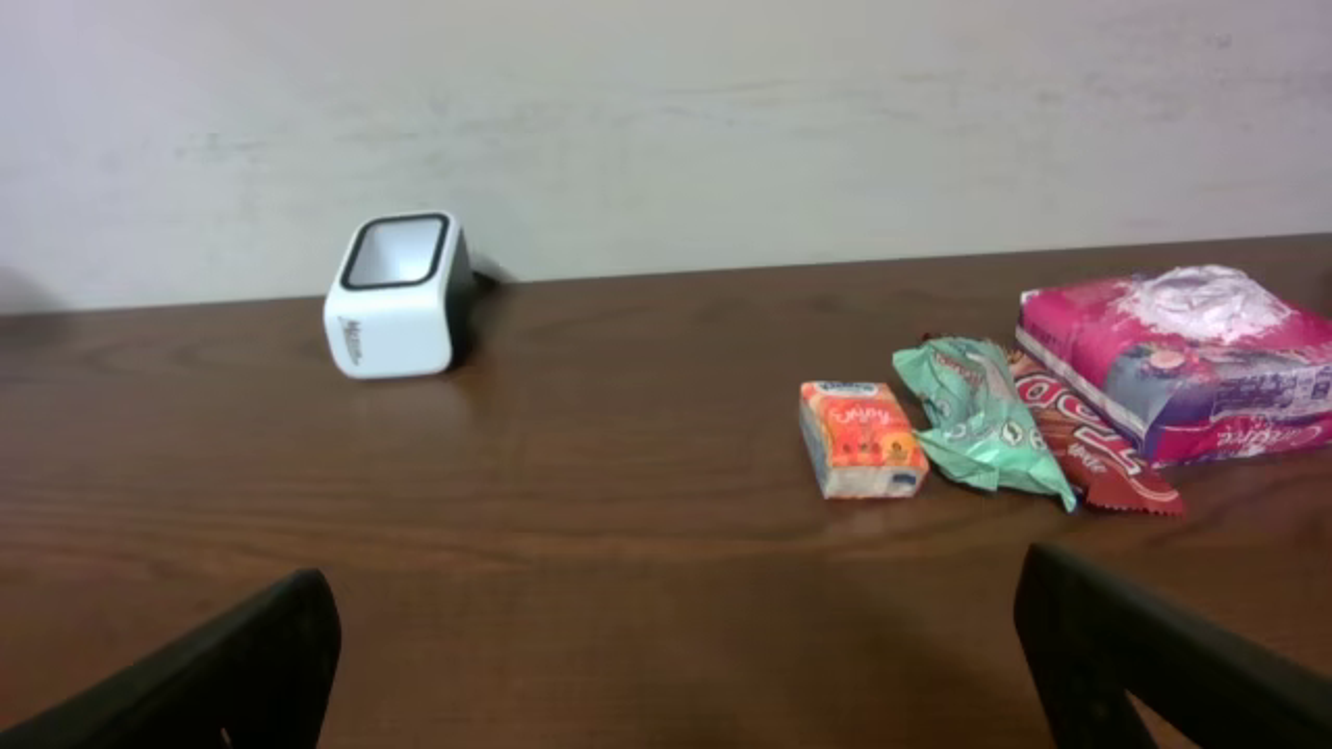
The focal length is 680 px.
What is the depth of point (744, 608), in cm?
29.8
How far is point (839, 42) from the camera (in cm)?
51.4
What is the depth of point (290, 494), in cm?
39.4
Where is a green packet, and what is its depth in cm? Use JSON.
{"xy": [983, 444], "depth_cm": 33.4}
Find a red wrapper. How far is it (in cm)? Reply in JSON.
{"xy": [1108, 471], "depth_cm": 32.2}
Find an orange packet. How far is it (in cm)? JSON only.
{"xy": [866, 456], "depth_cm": 33.8}
